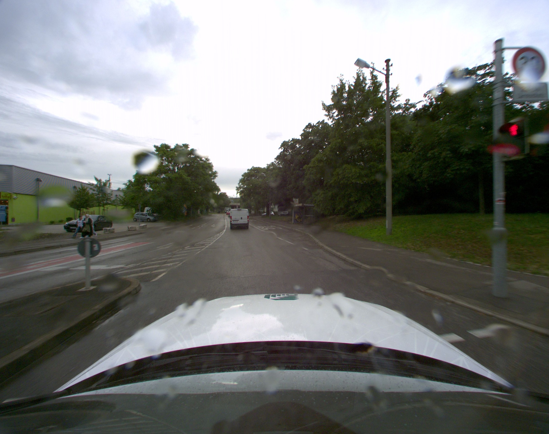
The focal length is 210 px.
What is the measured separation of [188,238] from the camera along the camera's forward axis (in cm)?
1470

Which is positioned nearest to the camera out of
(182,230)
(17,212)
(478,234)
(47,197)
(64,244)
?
(478,234)

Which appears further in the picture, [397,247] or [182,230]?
[182,230]

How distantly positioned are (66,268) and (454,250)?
13.0m

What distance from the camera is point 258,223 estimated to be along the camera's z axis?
31861 millimetres

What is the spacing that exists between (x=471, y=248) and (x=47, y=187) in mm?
48352

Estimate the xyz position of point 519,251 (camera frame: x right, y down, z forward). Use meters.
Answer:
(6.72, 0.97, 5.72)

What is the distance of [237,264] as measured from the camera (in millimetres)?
6747

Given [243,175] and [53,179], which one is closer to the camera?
[53,179]

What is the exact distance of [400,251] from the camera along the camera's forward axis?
7.75 meters

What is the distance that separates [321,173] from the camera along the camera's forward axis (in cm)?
2520

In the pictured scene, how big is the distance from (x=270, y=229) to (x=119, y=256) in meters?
13.6

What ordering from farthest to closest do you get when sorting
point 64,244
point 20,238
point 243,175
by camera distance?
point 243,175 > point 20,238 > point 64,244

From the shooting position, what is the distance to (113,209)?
50478 mm

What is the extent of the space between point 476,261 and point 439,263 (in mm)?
1104

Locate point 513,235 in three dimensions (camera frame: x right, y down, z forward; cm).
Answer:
(767, 65, 670)

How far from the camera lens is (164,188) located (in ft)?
111

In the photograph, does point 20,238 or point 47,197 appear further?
point 47,197

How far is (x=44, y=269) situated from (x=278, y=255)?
7.88 m

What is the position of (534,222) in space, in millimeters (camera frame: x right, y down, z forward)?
(9157, 234, 7345)

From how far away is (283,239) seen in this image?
42.3 feet

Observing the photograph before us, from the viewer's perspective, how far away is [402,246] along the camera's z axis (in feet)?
28.4

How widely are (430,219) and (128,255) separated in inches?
621
